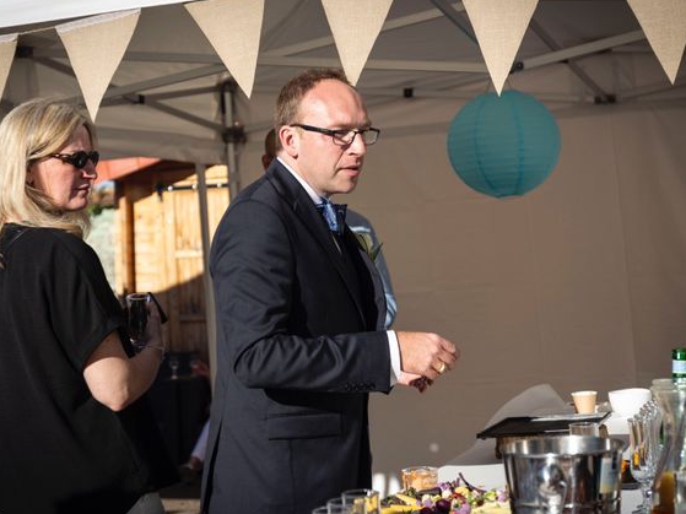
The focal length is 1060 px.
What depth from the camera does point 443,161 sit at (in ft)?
17.9

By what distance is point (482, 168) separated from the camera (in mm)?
3982

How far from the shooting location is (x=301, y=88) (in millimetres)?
2054

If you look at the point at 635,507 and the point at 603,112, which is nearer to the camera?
the point at 635,507

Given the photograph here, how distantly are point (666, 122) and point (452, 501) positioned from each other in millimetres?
3868

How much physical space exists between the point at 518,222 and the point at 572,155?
0.43 meters

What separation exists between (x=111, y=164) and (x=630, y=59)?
5797 millimetres

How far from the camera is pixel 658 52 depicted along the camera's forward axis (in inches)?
93.2

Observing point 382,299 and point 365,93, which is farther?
point 365,93

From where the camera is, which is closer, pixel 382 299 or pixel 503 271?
pixel 382 299

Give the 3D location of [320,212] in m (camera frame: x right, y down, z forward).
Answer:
(-0.04, -0.09, 2.06)

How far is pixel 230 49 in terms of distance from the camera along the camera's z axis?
259cm

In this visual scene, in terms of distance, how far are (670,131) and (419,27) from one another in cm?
140

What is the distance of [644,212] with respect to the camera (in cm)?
529

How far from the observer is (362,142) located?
2.01m

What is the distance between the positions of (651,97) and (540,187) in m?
0.68

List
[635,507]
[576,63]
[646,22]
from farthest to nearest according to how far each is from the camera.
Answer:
1. [576,63]
2. [646,22]
3. [635,507]

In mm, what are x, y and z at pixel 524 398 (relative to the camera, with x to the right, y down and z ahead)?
(559, 435, 3264)

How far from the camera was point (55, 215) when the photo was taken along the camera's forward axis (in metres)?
2.04

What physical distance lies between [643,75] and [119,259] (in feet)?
20.4

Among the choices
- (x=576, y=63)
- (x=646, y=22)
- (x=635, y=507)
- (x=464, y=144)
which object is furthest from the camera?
(x=576, y=63)

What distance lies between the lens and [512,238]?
543 centimetres

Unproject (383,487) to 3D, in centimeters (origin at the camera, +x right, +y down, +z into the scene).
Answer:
(21, 117, 538)
